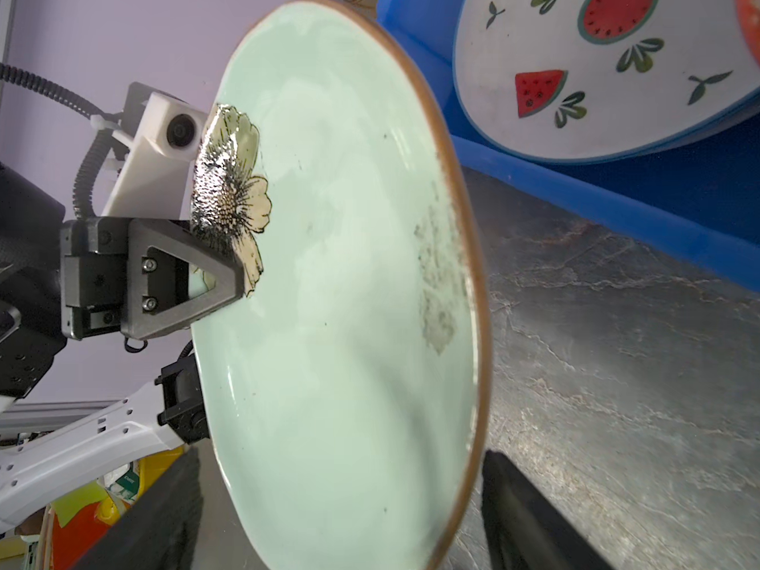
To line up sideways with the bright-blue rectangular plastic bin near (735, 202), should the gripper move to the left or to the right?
right
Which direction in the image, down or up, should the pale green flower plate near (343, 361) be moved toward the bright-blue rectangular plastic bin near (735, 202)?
up
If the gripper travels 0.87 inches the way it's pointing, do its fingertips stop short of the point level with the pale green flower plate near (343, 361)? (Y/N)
Y
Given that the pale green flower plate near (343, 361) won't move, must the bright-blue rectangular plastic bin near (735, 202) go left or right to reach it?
left
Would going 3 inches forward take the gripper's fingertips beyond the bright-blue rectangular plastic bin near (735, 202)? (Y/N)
N
